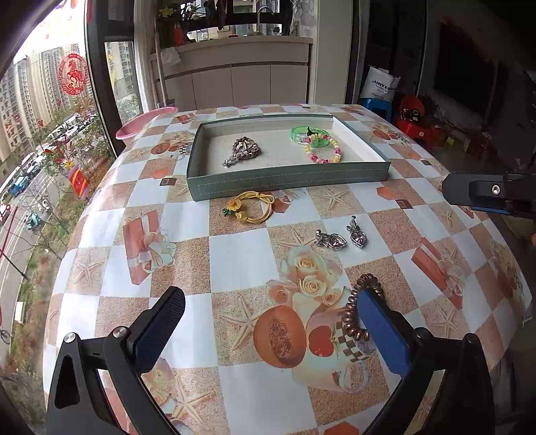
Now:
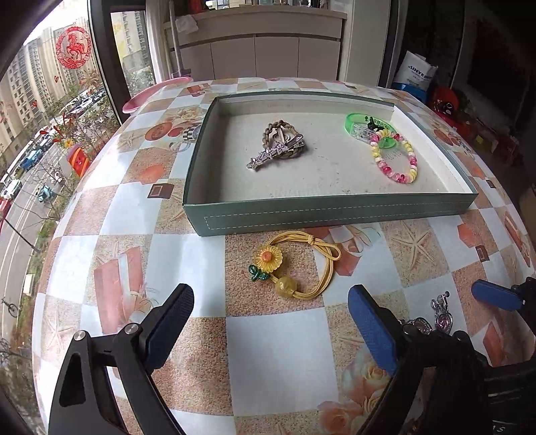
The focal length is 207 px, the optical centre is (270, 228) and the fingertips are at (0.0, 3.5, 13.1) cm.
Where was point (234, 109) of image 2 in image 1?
[213, 132]
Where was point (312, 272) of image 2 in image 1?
[259, 211]
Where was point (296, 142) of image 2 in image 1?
[253, 148]
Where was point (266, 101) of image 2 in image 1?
[236, 125]
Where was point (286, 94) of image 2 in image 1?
[251, 118]
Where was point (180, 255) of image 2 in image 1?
[183, 211]
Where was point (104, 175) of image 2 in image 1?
[124, 175]
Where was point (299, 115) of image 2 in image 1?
[258, 133]
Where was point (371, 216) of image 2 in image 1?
[297, 182]
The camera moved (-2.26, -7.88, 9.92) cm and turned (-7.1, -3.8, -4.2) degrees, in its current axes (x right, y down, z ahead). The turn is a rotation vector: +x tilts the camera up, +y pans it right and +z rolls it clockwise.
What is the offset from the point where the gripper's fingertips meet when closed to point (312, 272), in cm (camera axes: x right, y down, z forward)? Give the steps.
In image 1: (259, 211)
Lens distortion: small
With the camera's turn undone = (259, 211) rotated by (7.1, 3.8, 4.2) degrees = (275, 185)
Disparity in y = 185 - 272 = -87 px
Pixels from centre = 185 - 228 = -43 px
Depth = (focal length * move down - pixels from centre * move ahead) / disparity = (207 * (-7.88) - (-43) * 9.92) / (-87) = (-1631.16 - (-426.56)) / (-87) = -1204.6 / (-87) = 13.8 cm
Right of the camera = (x - centre x) * depth / focal length = (312 - 270) * 13.8 / 207 = 2.8 cm
Down from the camera = (y - centre y) * depth / focal length = (272 - 228) * 13.8 / 207 = 2.9 cm
From the fingertips = (right, down, depth) - fingertips = (2.8, 2.9, 13.8) - (0.0, 3.5, 13.1) = (2.8, -0.6, 0.7) cm
Would the fingertips close on that exact spot? maybe
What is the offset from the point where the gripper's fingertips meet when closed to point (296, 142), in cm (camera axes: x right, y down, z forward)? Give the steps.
In image 1: (253, 148)
Lens distortion: too large to triangulate
Depth ~ 19.5 cm
Right of the camera ~ 2.7 cm
Down from the camera ~ -8.8 cm
From the fingertips = (right, down, depth) - fingertips = (2.7, -8.8, 19.5) - (0.0, 3.5, 13.1) = (2.7, -12.3, 6.4) cm
Would the fingertips close on that exact spot? no
